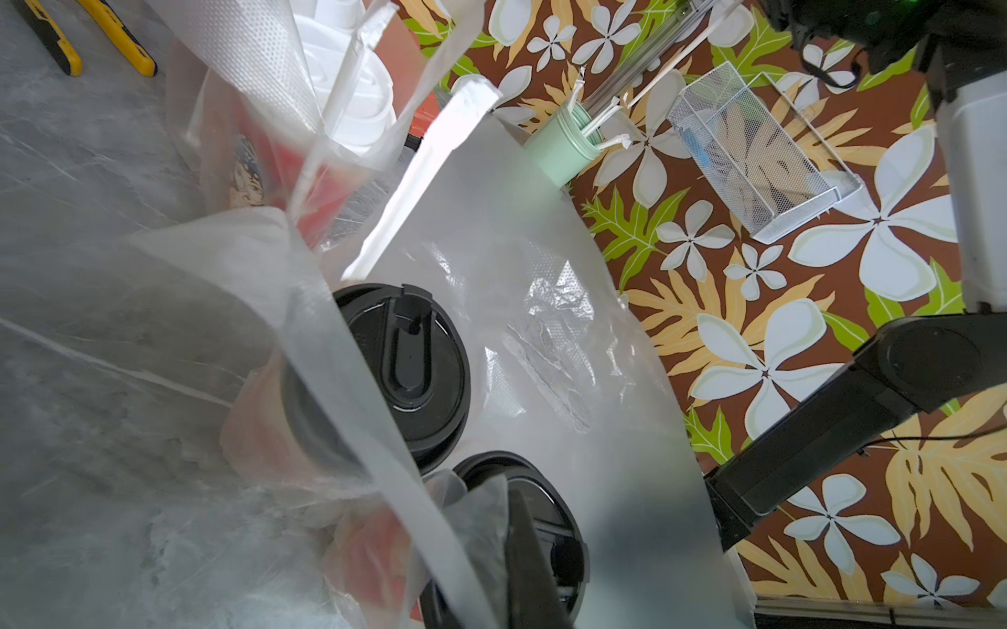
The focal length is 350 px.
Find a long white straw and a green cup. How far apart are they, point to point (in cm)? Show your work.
Long white straw: pixel (711, 27), depth ≈ 69.1 cm
Green cup: pixel (557, 147), depth ≈ 59.6 cm
Offset across the image ≈ 41.2 cm
Depth offset = 69.1 − 59.6 = 9.5 cm
Straight-line distance = √(offset across the image² + depth offset²) = √(41.2² + 9.5²) = 42.3 cm
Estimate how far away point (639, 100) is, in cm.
79.5
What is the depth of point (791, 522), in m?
0.629
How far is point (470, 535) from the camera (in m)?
0.076
